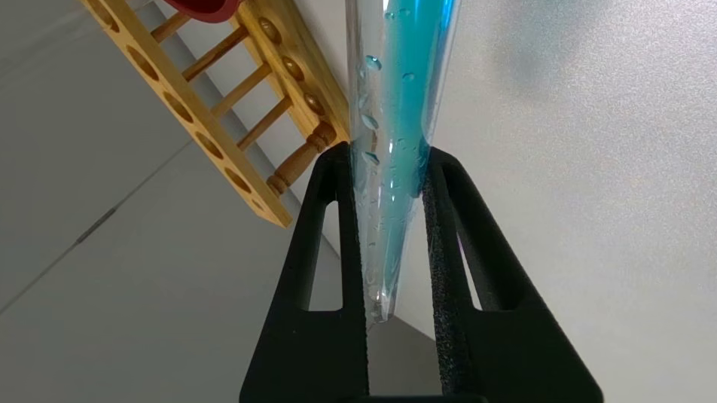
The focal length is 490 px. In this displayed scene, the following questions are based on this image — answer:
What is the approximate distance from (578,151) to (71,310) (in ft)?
1.544

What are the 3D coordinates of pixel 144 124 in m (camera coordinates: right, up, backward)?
(-0.206, 0.074, -0.460)

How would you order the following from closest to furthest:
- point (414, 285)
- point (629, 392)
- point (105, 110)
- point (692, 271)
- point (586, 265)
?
point (692, 271), point (586, 265), point (629, 392), point (105, 110), point (414, 285)

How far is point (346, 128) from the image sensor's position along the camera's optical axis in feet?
1.076

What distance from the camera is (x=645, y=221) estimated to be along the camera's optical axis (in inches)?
8.62

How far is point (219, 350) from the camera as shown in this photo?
1.964 ft

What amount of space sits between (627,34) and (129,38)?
211 millimetres

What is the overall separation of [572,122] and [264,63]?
20.5 centimetres

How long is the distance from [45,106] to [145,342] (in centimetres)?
26.9

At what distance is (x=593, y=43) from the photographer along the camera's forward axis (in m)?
0.168

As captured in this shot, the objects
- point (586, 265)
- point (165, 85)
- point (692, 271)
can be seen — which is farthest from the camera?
point (586, 265)

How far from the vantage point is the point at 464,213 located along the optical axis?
0.110 meters

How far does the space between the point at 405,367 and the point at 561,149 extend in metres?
0.717

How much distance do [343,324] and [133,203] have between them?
0.452 meters

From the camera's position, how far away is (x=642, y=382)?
34.2cm

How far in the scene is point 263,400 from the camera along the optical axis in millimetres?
70

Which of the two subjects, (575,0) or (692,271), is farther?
(692,271)

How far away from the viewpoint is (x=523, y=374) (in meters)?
0.071

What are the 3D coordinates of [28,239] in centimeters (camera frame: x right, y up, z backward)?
(-29.3, -3.3, -42.3)

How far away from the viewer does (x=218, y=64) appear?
0.434 meters

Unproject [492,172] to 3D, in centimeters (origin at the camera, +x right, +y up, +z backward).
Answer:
(7.5, 1.7, -27.1)

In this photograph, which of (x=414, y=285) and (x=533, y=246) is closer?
(x=533, y=246)

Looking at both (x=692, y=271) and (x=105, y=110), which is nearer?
(x=692, y=271)
